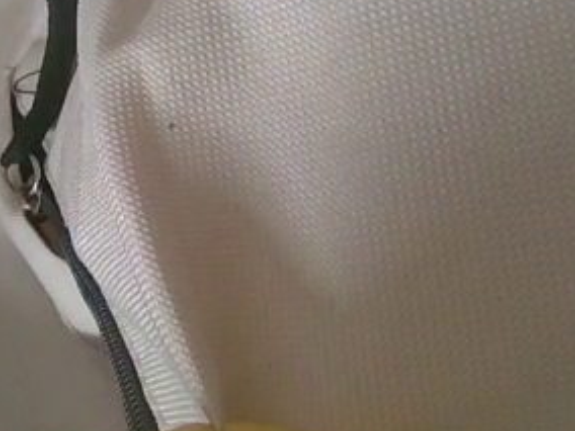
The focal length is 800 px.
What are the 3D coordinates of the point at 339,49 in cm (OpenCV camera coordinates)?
(0.7, -2.1, 10.3)

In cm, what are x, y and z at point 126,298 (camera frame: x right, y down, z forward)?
(-2.3, 1.2, 11.4)

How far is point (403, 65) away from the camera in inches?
3.98

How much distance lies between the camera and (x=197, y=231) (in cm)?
10.9

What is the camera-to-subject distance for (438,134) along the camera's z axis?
3.95 inches

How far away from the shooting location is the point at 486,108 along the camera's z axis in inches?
3.89

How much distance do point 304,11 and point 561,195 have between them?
39 millimetres

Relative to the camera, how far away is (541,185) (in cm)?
9.8

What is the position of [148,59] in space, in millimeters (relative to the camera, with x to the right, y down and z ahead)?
(-19, -22, 110)

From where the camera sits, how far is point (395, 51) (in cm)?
10.1

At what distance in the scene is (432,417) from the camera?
0.338 feet

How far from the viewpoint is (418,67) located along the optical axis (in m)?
0.10

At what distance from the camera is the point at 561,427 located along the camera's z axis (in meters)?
0.10

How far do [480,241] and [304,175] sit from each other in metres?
0.02

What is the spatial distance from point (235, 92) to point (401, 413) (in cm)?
4.7

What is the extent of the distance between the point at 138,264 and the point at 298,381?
1.05 inches

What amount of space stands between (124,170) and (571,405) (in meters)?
0.06
